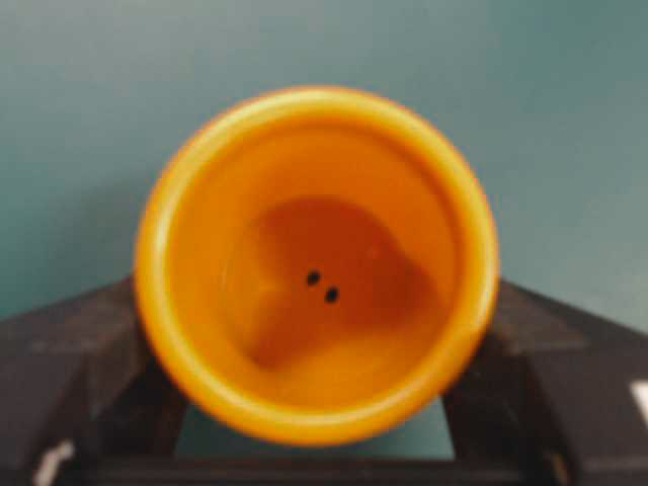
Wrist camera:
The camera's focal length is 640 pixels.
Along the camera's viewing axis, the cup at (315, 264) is 15.1 centimeters out.
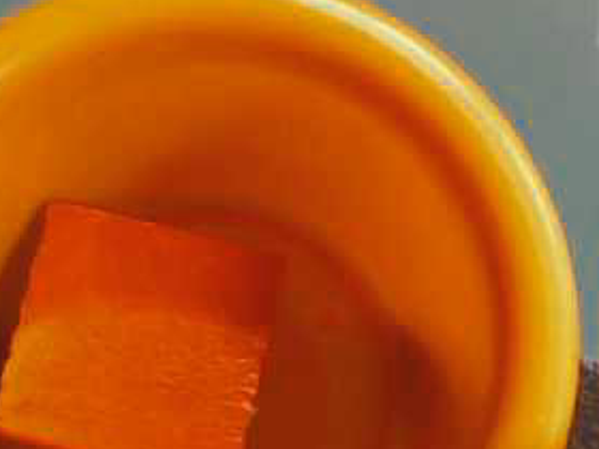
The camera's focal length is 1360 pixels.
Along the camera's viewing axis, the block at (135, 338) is 12.1 centimeters out.
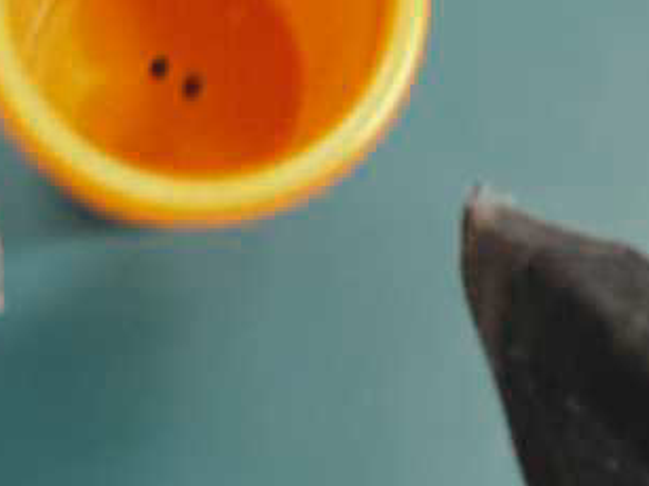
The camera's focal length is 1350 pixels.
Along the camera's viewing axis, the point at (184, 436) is 20.7 centimeters out.
